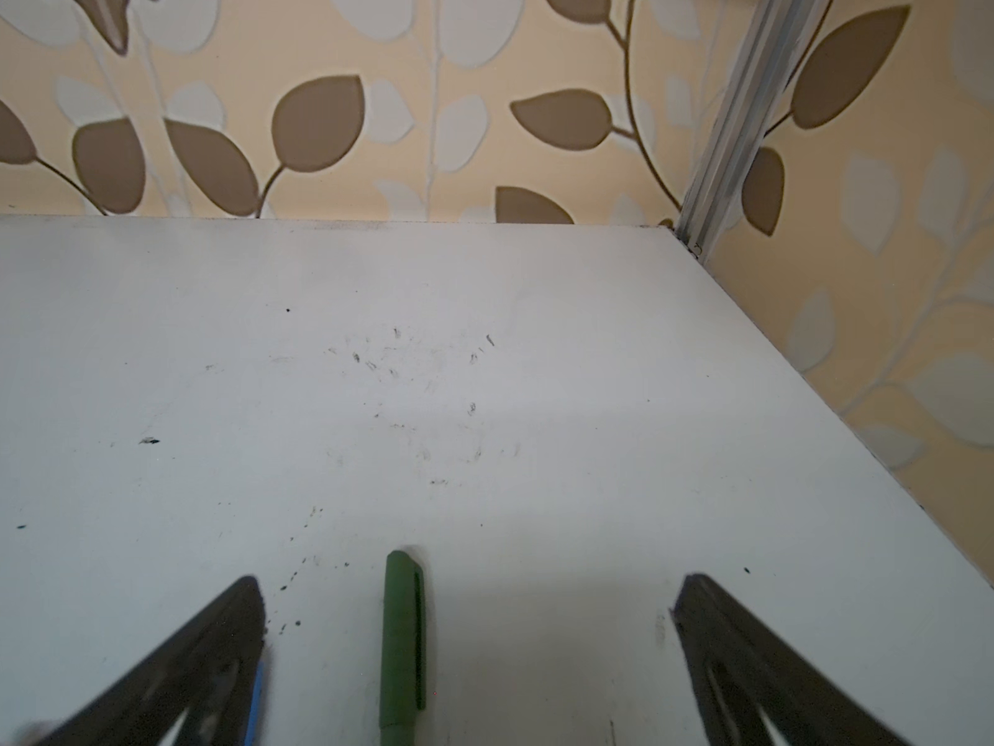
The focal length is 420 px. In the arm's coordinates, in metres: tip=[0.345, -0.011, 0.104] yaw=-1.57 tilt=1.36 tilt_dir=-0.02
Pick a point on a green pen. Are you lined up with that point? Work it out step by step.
Green pen: at (401, 692)
Going straight down, the gripper lands at: (452, 721)
Offset right in the image: about -0.019 m
Offset up in the image: about 0.006 m
Image right, in the arm's axes = (cos(yaw), sin(yaw)) = (cos(-1.57), sin(-1.57)) = (0.001, -1.000)
Image up, in the arm's axes = (-sin(yaw), cos(yaw)) = (1.000, 0.001)
Move = offset right * image right + offset up * image up = -0.019 * (0.001, -1.000) + 0.006 * (1.000, 0.001) = (0.006, 0.019) m
New position = tip + move = (0.345, -0.011) + (0.006, 0.019) = (0.351, 0.008) m
Length of the move = sqrt(0.006^2 + 0.019^2) = 0.01992 m
Lined up (within 0.02 m)? 0.01992 < 0.02, so yes
